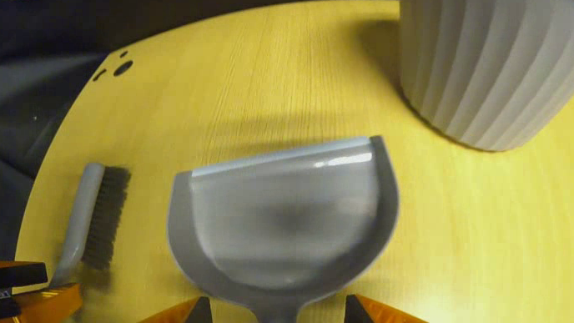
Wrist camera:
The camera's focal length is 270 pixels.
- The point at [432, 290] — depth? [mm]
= 160
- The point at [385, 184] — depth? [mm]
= 204
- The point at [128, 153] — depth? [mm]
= 301
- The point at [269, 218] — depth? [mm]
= 215
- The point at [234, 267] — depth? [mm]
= 197
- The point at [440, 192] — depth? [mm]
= 202
